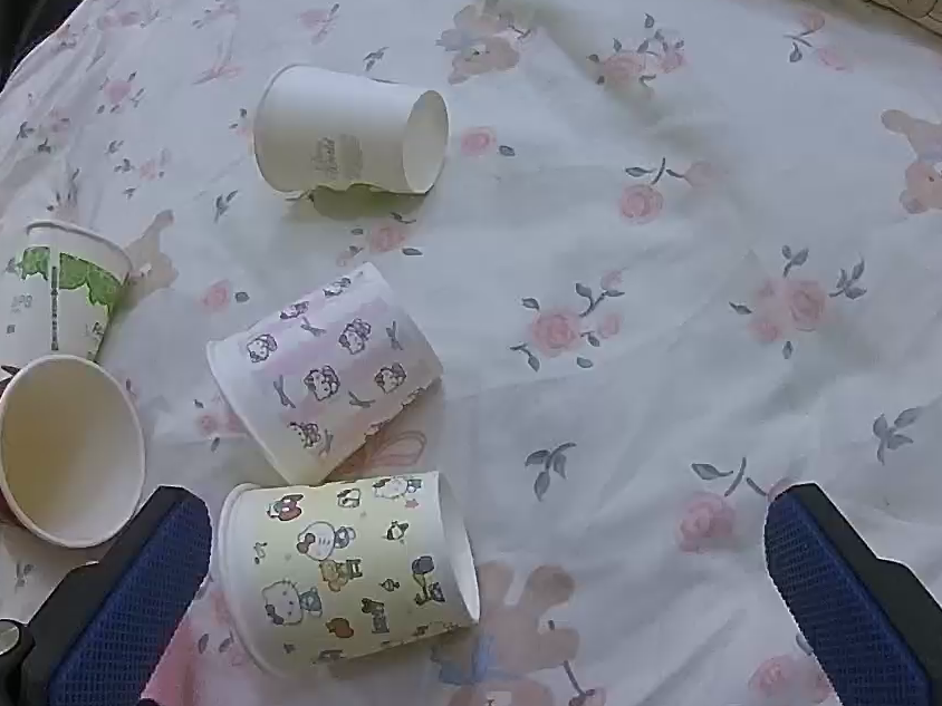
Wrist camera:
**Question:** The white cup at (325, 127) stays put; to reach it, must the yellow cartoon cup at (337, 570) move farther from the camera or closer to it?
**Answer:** Farther

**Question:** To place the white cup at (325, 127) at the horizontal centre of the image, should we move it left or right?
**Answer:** Right

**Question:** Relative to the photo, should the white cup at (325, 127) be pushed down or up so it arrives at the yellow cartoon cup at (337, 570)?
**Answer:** Down

